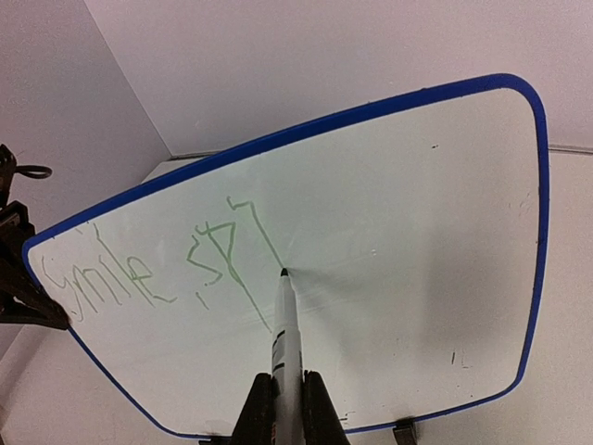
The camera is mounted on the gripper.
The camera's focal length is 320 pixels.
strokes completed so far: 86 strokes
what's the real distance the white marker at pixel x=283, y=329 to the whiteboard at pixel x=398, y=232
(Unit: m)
0.061
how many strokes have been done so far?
86 strokes
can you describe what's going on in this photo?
a white board with a blue border has some green handwriting on its left side. a black gripper at the bottom is holding a white pen or marker with a dark tip up against the board. another dark gripper or clamp sits at the left edge, and the background is plain and pale.
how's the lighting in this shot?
it's a bit dim and uneven, with soft shadows on the board, but things are still easy to make out.
